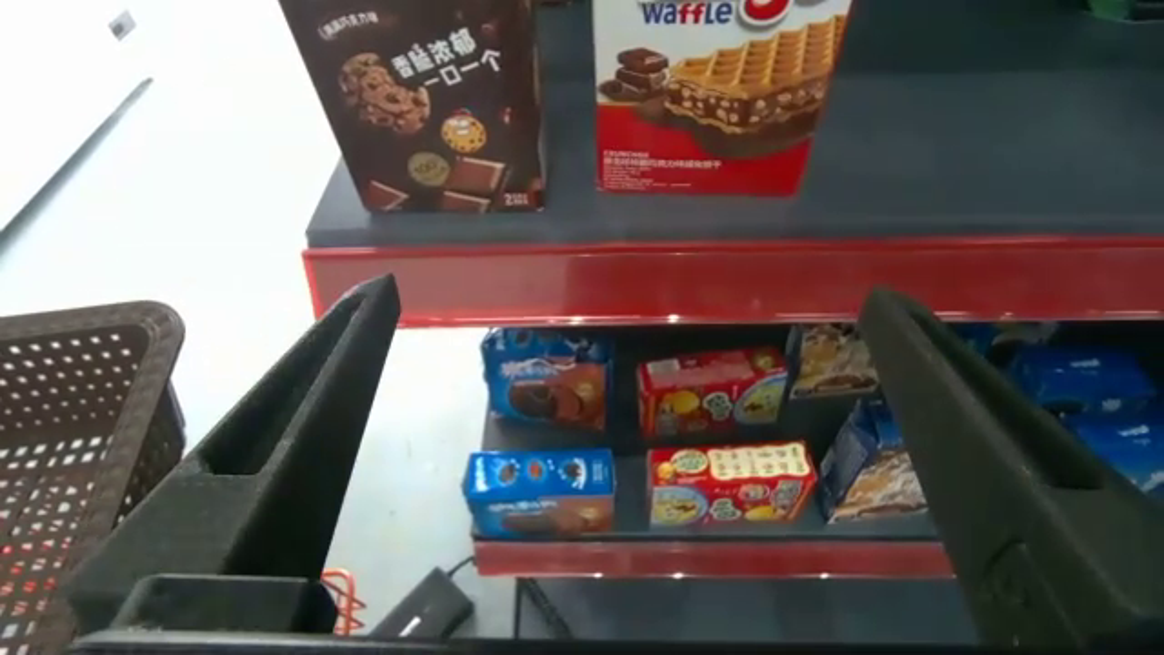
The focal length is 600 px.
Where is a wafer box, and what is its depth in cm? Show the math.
Location: (713, 70)
Edge pixels: (597, 97), (824, 97)
Apparent span = 824 - 597 = 227 px
Real span ≈ 9.3 cm
Distance from the camera = focal length * real span / apparent span = 600 * 9.3 / 227 = 24.6 cm
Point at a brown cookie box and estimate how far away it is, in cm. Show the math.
Location: (422, 64)
Edge pixels: (324, 106), (539, 106)
Apparent span = 539 - 324 = 215 px
Real span ≈ 8.8 cm
Distance from the camera = focal length * real span / apparent span = 600 * 8.8 / 215 = 24.6 cm
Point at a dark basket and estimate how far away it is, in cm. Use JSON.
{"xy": [91, 417], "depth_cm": 35.5}
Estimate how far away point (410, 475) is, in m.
1.108
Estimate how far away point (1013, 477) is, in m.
0.081
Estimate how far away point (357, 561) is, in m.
1.015
